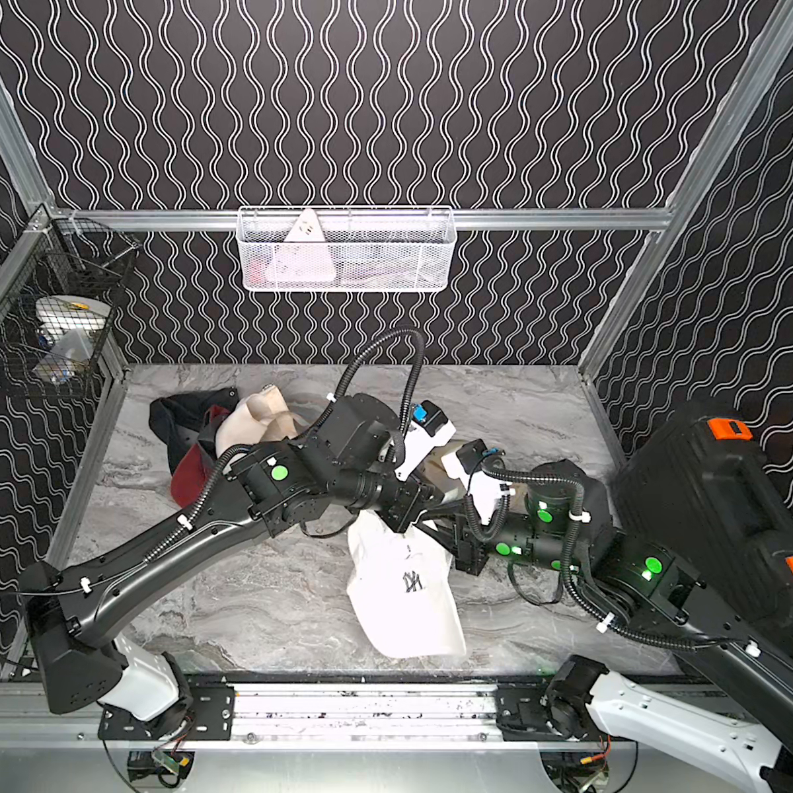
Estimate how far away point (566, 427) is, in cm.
112.7
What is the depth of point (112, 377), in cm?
126.2
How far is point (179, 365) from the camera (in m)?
1.256
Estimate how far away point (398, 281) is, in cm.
92.2
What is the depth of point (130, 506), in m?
0.994
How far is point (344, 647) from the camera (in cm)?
82.7
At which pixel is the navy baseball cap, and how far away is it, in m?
(183, 416), 0.996 m
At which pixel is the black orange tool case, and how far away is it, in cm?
(692, 468), 78.2 cm
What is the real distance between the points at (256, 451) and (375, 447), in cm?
12.1
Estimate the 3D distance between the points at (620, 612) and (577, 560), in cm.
6.1
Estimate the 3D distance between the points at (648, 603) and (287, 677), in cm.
57.0
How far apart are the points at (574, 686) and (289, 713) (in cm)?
42.0
